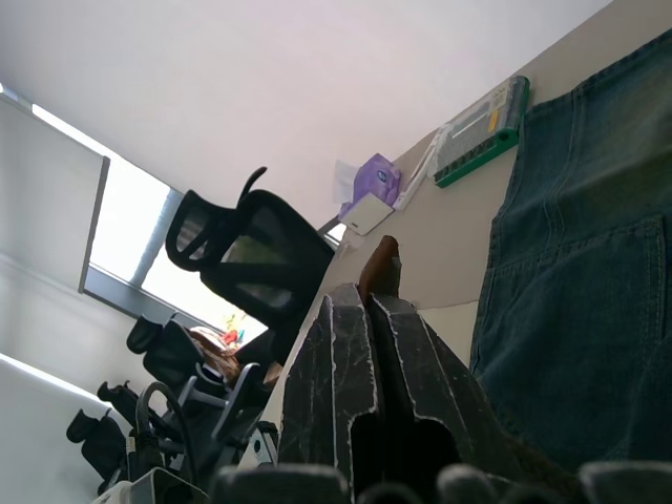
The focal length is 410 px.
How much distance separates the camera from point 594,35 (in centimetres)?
47.0

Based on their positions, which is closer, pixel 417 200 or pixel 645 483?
pixel 645 483

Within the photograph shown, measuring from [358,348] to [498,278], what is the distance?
0.344 m

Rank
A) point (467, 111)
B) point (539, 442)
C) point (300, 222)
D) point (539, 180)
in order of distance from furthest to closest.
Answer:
point (300, 222) > point (467, 111) > point (539, 180) > point (539, 442)

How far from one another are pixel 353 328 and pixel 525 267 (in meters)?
0.326

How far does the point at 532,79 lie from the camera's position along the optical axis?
54.4 centimetres

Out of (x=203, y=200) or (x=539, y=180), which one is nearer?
(x=539, y=180)

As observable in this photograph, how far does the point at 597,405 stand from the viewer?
236 millimetres

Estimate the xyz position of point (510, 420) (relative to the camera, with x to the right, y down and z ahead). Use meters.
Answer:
(0.119, 0.116, 0.279)

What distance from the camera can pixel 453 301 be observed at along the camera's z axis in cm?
42.7

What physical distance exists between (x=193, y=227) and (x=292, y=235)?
28.2cm

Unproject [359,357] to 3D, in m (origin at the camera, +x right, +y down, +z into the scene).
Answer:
(0.004, 0.017, 0.065)

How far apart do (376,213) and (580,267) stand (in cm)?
46.0

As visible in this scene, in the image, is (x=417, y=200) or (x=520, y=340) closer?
(x=520, y=340)

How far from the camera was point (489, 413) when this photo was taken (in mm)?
59

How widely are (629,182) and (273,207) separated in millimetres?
797

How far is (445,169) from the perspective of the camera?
58.7 centimetres

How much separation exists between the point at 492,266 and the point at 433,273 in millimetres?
103

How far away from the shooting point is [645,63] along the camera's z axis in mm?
365

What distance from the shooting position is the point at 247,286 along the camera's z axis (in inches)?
49.10

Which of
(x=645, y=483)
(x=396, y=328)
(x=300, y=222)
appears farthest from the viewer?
(x=300, y=222)

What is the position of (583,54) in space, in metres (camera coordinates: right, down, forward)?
(0.284, -0.225, 0.469)

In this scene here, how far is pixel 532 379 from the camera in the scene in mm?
281
